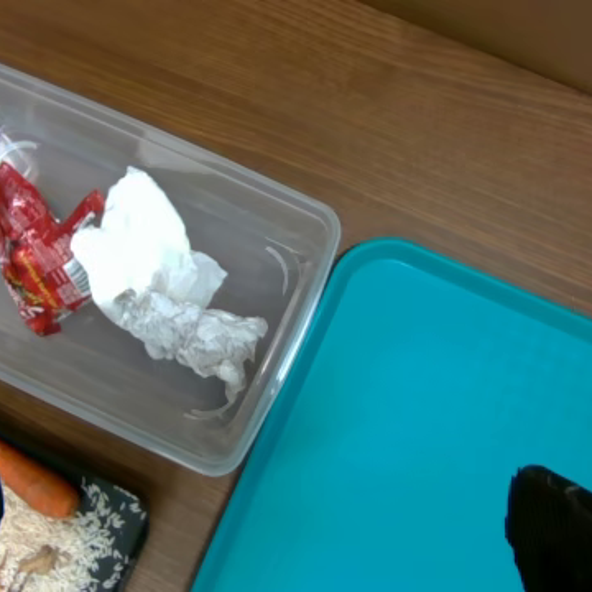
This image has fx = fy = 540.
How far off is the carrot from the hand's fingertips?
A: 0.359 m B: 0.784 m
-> A: 0.359 m
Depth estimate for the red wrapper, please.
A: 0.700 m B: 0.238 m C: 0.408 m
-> C: 0.408 m
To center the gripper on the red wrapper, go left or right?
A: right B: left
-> B: left
